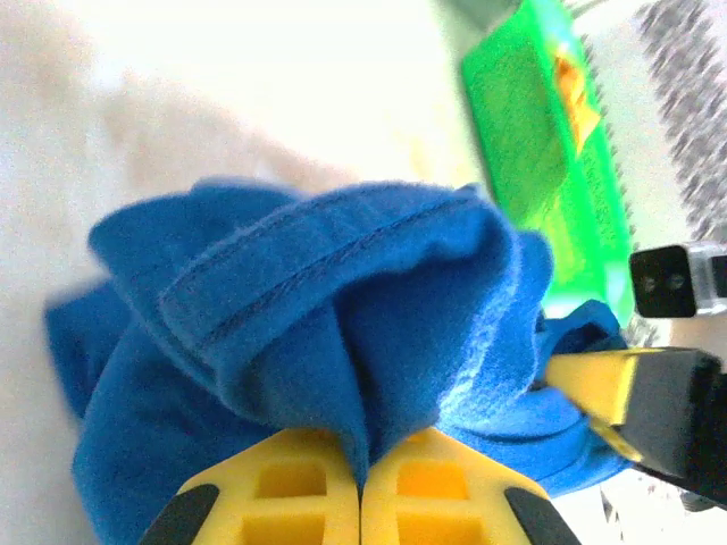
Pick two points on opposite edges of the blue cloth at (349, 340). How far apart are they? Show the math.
Real size ≈ 23.7 cm
Opposite edges: (59, 374), (609, 311)
Size in pixels = √((609 - 59)² + (374 - 311)²) = 554 px
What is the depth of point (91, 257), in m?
0.169
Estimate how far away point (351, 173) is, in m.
0.309
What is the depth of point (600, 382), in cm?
21.0
